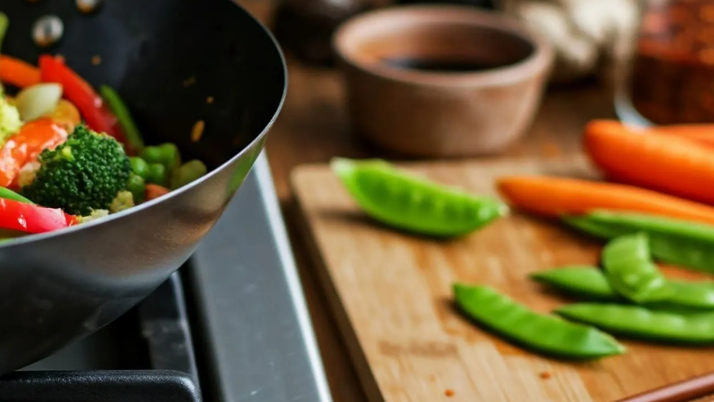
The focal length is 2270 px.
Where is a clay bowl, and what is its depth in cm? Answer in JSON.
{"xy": [447, 80], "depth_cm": 103.8}
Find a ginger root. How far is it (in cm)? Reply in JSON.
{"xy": [573, 11], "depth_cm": 113.7}
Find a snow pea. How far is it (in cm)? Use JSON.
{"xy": [670, 321], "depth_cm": 89.6}
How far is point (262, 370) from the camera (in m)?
0.831
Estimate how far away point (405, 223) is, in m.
0.971
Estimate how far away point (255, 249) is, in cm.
90.6
